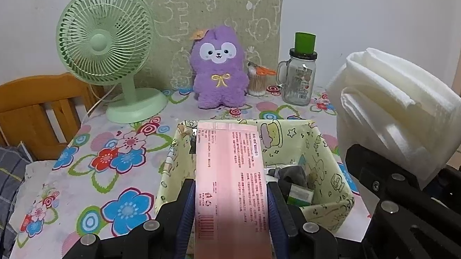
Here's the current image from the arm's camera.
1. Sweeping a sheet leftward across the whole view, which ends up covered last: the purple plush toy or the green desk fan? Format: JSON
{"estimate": "the green desk fan"}
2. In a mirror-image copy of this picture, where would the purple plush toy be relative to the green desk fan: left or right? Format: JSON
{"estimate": "left"}
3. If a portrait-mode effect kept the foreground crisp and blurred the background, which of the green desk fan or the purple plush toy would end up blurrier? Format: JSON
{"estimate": "the purple plush toy"}
